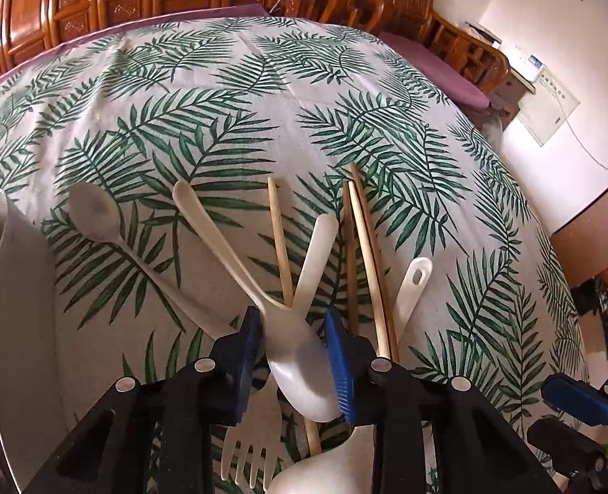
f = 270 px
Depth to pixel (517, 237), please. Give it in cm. Approx. 22.0 cm.
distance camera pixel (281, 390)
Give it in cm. Approx. 11.3 cm.
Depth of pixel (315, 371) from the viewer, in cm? Approx. 10.6 cm.
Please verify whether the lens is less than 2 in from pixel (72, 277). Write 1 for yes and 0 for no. 0
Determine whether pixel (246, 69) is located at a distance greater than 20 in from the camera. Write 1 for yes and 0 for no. 0
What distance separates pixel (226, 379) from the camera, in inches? Approx. 2.8 in.
